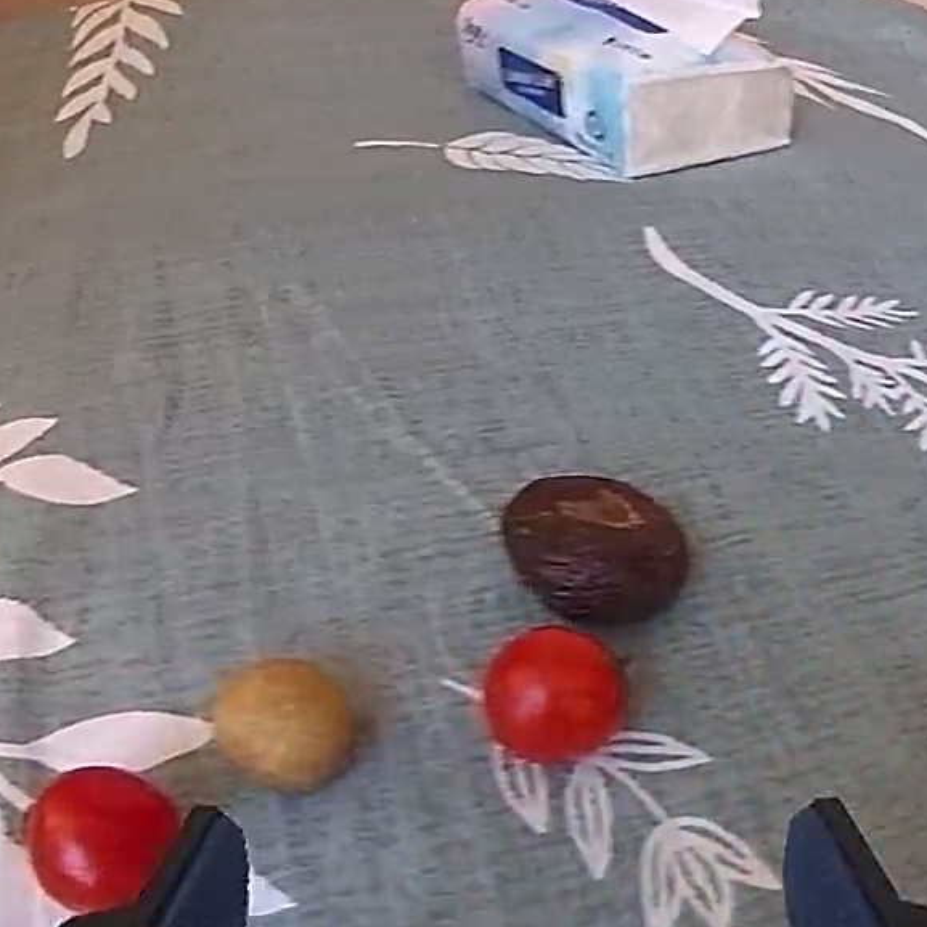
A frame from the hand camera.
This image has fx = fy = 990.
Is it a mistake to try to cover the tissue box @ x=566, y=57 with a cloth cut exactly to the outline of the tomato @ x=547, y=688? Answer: yes
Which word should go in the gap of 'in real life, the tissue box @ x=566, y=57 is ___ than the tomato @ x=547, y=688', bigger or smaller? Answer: bigger
